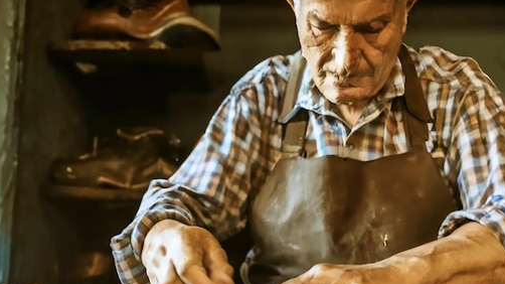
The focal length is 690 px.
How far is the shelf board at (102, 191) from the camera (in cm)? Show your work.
Edges: (45, 191), (143, 194)
Physical size ≈ 23.5 cm
Apparent size = √((143 − 45)² + (194 − 191)²) = 98 px
Distance from the camera = focal length × physical size ÷ apparent size = 690 × 23.5 ÷ 98 = 165.5 cm
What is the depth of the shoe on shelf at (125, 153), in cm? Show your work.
Edges: (54, 162), (182, 162)
Physical size ≈ 31.5 cm
Apparent size = 182 − 54 = 128 px
Distance from the camera = focal length × physical size ÷ apparent size = 690 × 31.5 ÷ 128 = 169.8 cm
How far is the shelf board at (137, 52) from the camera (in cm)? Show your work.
Edges: (49, 52), (206, 52)
Physical size ≈ 38.1 cm
Apparent size = 206 − 49 = 157 px
Distance from the camera = focal length × physical size ÷ apparent size = 690 × 38.1 ÷ 157 = 167.4 cm
